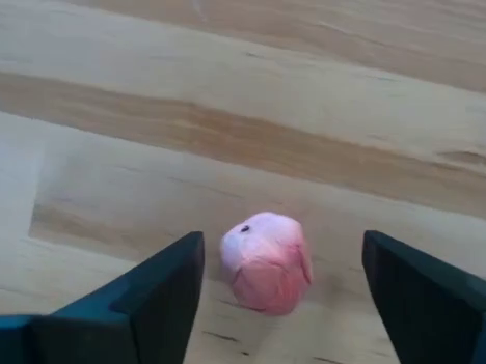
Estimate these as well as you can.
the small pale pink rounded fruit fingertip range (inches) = 0.5
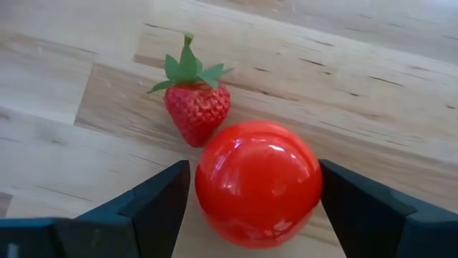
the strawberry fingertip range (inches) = 1.6
